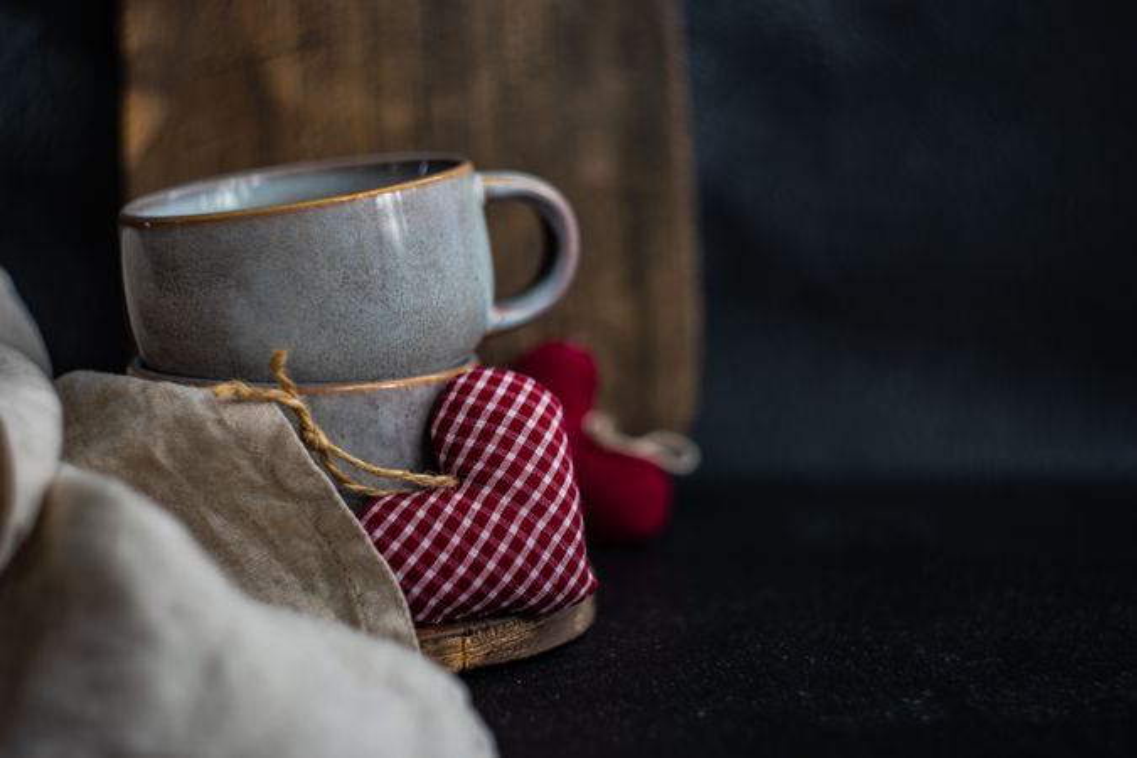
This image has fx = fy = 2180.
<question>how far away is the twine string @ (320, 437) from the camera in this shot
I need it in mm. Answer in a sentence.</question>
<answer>From the viewpoint of this photo, the twine string @ (320, 437) is 573 millimeters away.</answer>
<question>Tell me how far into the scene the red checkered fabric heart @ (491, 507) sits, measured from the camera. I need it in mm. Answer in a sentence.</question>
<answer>In this image, the depth of the red checkered fabric heart @ (491, 507) is roughly 582 millimeters.</answer>
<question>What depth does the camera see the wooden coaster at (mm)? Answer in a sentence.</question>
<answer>From where the picture was taken, the wooden coaster is about 592 millimeters away.</answer>
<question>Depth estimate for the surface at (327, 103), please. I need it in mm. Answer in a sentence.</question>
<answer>From where the picture was taken, the surface at (327, 103) is about 735 millimeters away.</answer>
